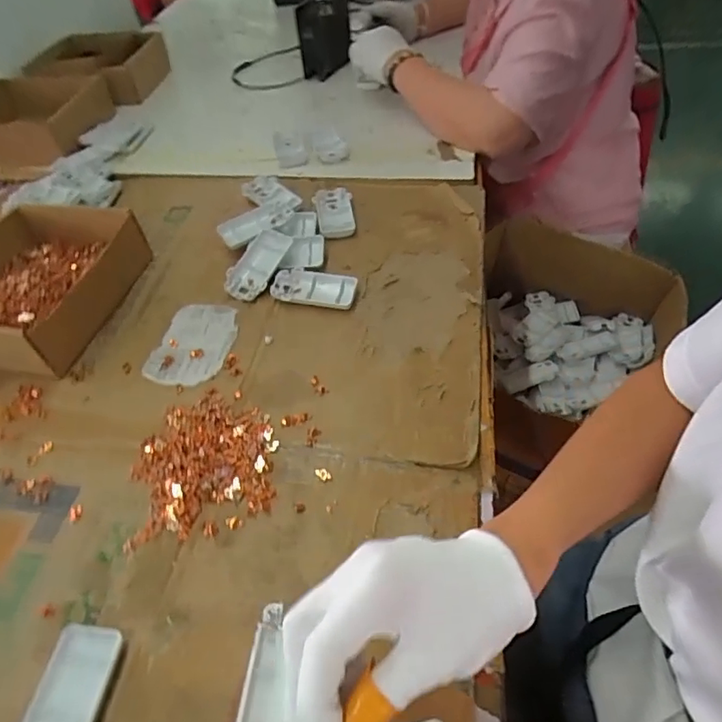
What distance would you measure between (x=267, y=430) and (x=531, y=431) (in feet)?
1.579

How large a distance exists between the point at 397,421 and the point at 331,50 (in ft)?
2.437

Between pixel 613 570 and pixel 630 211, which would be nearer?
pixel 613 570

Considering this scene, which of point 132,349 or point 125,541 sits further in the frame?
point 132,349

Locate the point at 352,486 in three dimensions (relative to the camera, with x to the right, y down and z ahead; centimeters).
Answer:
(-0.7, 10.8, 46.2)

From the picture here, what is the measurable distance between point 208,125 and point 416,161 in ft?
1.362

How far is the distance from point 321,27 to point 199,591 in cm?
89.6

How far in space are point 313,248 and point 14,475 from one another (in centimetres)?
38.8

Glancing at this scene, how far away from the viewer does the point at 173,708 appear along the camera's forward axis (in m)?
0.364

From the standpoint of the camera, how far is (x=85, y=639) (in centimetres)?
38.5

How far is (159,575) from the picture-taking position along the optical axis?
16.63 inches

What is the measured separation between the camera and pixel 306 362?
553mm

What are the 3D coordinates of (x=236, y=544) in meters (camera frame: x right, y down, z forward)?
(-0.100, 0.148, 0.435)

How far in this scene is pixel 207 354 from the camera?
0.572 meters

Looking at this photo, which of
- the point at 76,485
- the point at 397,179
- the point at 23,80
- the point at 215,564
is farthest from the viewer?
the point at 23,80

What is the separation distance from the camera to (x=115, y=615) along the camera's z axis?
0.405 meters

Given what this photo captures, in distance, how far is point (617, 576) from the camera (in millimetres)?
457

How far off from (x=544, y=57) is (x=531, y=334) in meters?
0.406

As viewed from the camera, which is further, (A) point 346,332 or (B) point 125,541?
(A) point 346,332

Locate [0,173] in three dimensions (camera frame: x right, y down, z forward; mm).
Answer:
(-570, -296, 852)

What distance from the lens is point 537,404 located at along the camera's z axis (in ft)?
2.710

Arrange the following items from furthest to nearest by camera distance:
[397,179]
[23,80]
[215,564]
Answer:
[23,80], [397,179], [215,564]

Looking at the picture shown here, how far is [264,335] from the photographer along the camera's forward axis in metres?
0.574
